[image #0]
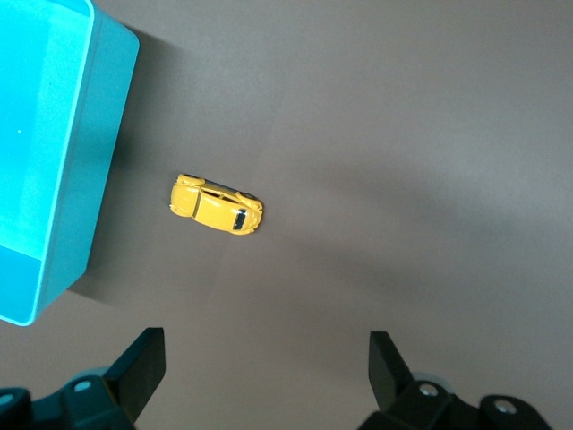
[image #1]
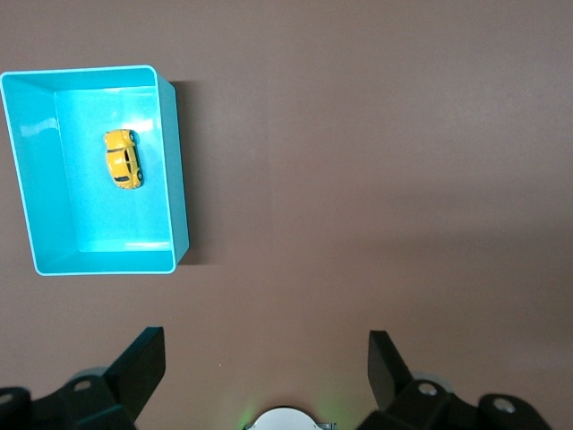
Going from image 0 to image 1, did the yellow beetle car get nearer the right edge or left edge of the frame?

left edge

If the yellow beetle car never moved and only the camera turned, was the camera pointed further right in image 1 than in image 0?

yes

